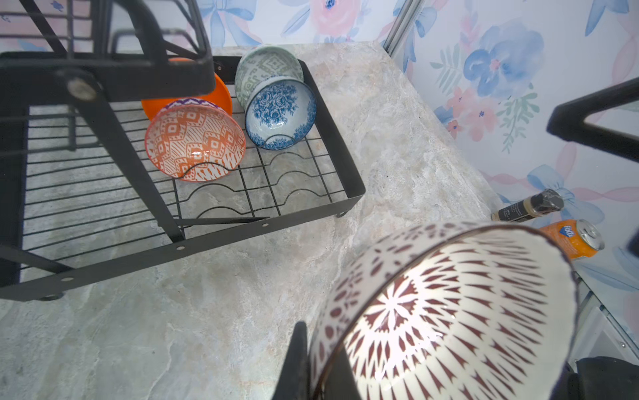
[request] If I'm looking through this camera, how far away is the spot at pixel <508, 157>? (in centimeters) No need to be exact.
[reply] 54
[request] Is the separation between the spot at pixel <234, 178> and the camera under 21 cm?
[reply] no
[request] which one is more distant the spot at pixel <186, 324> or the spot at pixel <435, 175>
[reply] spot at pixel <435, 175>
[request] I want the one farther from the camera, the spot at pixel <259, 363> or the spot at pixel <255, 138>.
[reply] spot at pixel <255, 138>
[request] Estimate the distance that separates the spot at pixel <259, 363> and the spot at pixel <255, 138>. (in centimeters) No need to be exact.
[reply] 30
[request] I need to know: is the spot at pixel <91, 351> over 50 cm from the camera?
[reply] no
[request] Compute the norm of the vector from the spot at pixel <435, 175> to the spot at pixel <186, 324>. (in centimeters) No need to be exact.
[reply] 53
